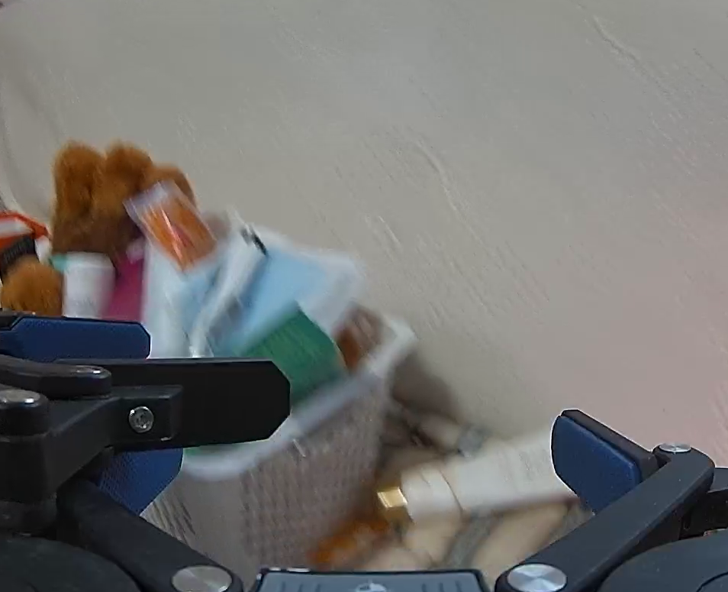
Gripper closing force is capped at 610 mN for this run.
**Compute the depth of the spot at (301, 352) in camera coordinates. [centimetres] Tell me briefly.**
Roughly 31.0 centimeters.

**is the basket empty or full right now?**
It's full, with items piled up to the rim and above.

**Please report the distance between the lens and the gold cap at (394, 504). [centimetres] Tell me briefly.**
The depth is 41.6 centimeters.

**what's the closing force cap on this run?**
610 mN

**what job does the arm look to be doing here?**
It looks like it's picking up or sorting small items around a basket.

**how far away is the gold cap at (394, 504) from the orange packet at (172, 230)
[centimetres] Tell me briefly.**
~26.0 centimeters

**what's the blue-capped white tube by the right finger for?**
Can't tell its use, but the cap end is gold, not blue.

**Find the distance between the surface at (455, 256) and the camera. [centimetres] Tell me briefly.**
The depth is 47.1 centimeters.

